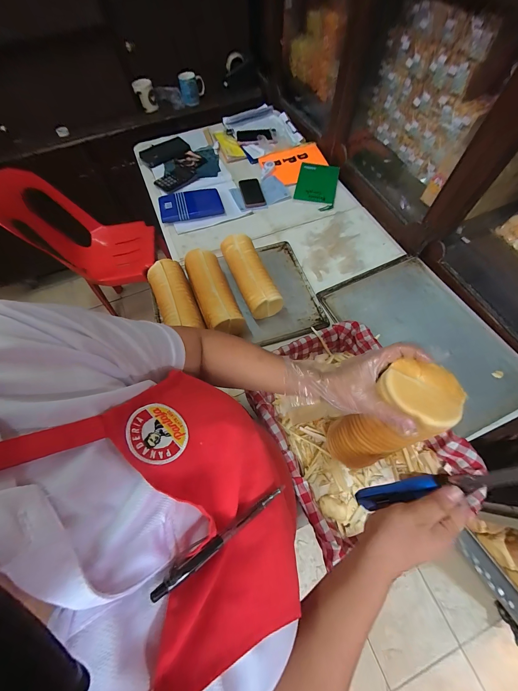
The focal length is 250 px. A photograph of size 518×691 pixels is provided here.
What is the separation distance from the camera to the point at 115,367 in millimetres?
212

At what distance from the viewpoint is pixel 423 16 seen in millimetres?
616

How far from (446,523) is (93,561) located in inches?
12.84

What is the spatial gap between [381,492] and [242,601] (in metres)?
0.229

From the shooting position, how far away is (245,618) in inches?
7.26

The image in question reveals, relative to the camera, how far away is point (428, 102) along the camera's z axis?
0.683 meters

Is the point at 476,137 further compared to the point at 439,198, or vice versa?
the point at 439,198

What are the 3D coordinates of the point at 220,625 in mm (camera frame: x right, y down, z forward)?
(-27, 195, 174)

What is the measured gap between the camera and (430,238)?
27.69 inches

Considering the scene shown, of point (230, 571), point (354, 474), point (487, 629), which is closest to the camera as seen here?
point (230, 571)

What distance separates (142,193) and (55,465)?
5.001ft

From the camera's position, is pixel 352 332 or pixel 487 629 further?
pixel 487 629

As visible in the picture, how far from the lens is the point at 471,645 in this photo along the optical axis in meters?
0.887

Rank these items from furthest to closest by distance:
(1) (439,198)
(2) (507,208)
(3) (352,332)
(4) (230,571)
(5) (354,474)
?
(2) (507,208), (1) (439,198), (3) (352,332), (5) (354,474), (4) (230,571)

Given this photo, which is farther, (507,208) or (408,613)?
(408,613)

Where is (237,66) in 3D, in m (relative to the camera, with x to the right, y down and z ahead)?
(-0.100, -1.301, 1.163)

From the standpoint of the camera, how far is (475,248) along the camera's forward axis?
0.800m

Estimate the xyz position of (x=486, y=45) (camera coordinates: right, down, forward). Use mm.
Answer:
(489, -643, 535)

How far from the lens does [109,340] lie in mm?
221

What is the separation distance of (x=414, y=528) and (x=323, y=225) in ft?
2.665

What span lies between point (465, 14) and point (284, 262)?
0.628 metres

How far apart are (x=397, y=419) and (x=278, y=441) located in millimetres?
226

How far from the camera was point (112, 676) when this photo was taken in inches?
5.10
